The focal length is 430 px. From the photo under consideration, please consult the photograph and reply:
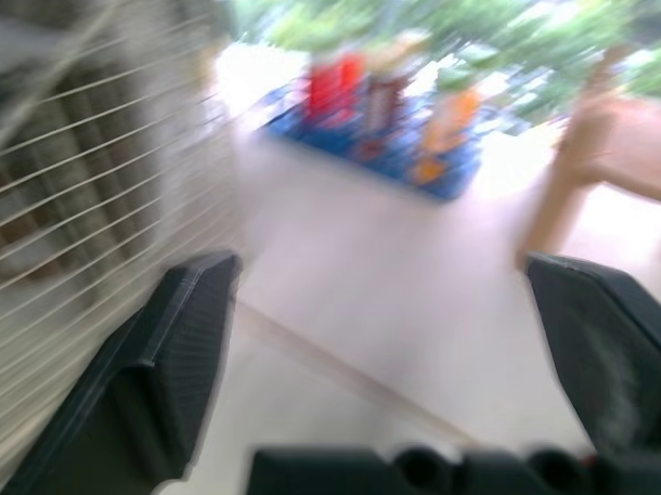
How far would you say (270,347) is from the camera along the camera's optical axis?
32.0 centimetres

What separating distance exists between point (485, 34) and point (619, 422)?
99.9 cm

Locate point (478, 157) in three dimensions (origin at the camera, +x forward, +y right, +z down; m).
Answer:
(0.512, 0.179, -0.109)

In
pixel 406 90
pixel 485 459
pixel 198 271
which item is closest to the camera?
pixel 485 459

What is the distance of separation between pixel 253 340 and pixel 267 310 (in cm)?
3.0

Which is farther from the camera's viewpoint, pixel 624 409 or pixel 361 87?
pixel 361 87

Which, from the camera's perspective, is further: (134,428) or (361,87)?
(361,87)

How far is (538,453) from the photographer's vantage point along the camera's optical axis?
0.06 meters

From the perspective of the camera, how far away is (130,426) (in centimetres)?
6.2

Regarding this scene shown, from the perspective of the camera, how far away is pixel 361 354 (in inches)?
12.54

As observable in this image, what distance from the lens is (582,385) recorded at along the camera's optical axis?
0.247ft

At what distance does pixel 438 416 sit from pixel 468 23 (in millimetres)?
886

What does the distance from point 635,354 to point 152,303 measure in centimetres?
7.7

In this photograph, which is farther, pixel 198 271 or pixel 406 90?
pixel 406 90

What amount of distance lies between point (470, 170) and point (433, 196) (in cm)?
6.5

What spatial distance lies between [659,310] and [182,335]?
0.08m

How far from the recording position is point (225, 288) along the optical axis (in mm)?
92

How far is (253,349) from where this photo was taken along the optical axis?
12.51 inches

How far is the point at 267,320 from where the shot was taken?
337mm

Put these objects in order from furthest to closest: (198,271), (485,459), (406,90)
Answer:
(406,90)
(198,271)
(485,459)

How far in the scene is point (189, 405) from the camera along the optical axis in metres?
0.07

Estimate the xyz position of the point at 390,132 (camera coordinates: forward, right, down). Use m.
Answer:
(0.475, 0.067, -0.129)

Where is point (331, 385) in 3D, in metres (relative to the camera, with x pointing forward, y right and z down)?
(0.301, 0.000, 0.098)
